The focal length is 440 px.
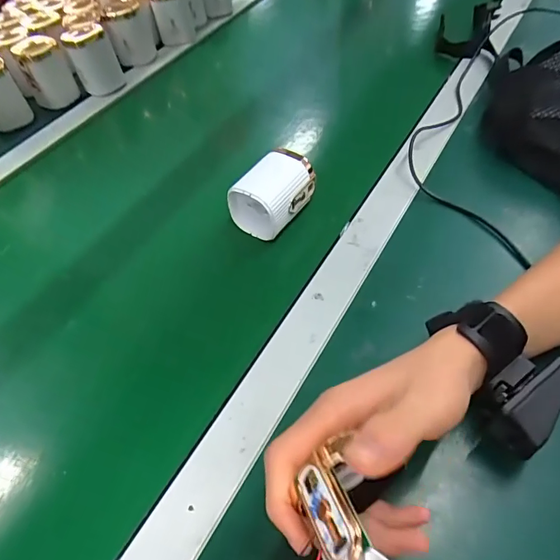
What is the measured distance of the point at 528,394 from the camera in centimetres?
26.0

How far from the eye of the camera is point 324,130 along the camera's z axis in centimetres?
82.7

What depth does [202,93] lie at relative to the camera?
786 millimetres

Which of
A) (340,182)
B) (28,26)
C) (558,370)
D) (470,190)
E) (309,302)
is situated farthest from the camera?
(340,182)

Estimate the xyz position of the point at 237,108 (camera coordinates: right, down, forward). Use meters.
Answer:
(-0.077, -0.314, 0.821)

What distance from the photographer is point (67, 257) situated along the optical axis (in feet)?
2.693

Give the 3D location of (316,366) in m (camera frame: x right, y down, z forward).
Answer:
(0.028, 0.066, 0.330)

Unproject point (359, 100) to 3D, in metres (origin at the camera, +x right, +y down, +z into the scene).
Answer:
(0.132, -0.296, 0.738)

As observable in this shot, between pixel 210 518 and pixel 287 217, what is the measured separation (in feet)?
0.855

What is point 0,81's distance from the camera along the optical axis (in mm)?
571

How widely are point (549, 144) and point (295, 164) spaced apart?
0.805 feet

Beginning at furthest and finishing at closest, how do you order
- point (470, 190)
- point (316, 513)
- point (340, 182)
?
point (340, 182) > point (470, 190) > point (316, 513)

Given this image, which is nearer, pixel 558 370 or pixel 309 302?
pixel 558 370

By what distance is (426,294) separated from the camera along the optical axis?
36.3 cm

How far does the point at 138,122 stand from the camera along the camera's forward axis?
0.715 meters

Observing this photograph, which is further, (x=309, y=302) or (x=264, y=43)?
(x=264, y=43)

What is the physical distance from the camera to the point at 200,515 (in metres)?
0.271

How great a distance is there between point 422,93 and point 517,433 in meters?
0.576

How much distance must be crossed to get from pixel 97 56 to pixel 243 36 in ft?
0.809

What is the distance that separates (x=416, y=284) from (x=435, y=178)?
0.140 meters

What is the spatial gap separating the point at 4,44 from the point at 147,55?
18.8 cm

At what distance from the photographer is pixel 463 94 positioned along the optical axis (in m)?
0.558

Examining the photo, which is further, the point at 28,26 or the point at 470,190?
the point at 28,26
